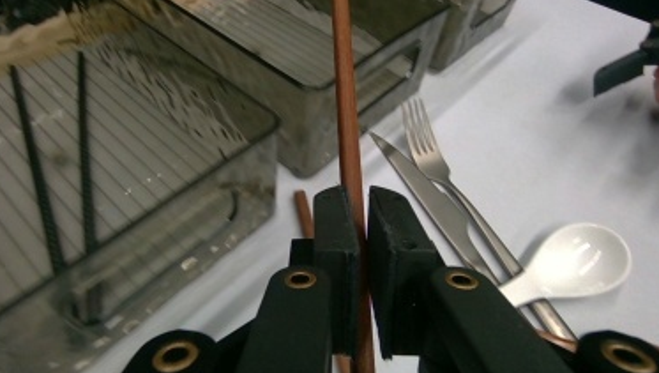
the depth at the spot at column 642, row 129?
around 0.340 metres

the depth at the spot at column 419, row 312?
around 0.078 metres

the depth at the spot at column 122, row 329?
around 0.181 metres

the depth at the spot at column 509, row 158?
around 0.299 metres

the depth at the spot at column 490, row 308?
around 0.063 metres

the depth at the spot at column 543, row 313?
around 0.217 metres

